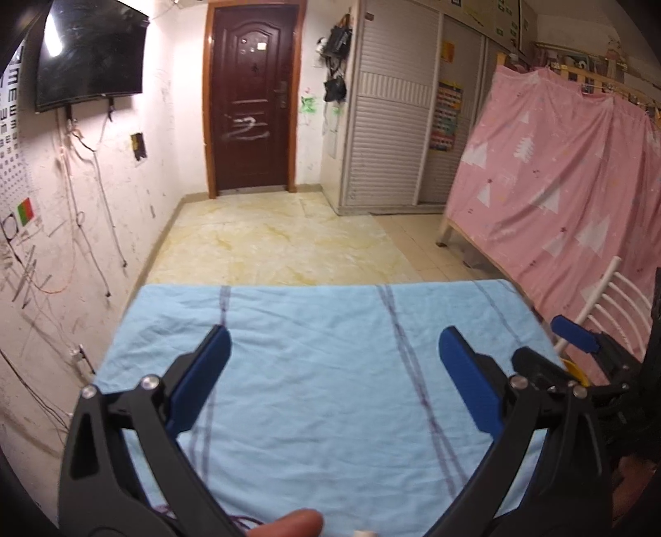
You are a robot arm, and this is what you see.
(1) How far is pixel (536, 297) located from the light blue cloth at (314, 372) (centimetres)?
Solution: 141.6 centimetres.
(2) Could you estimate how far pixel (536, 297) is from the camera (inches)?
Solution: 42.1 inches.
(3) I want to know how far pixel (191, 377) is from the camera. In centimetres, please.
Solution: 7.1 centimetres.
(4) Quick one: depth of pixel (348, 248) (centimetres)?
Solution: 181.3 centimetres.
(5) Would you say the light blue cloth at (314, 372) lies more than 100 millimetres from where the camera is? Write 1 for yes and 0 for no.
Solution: 1
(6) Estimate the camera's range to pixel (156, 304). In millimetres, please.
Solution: 268 millimetres.
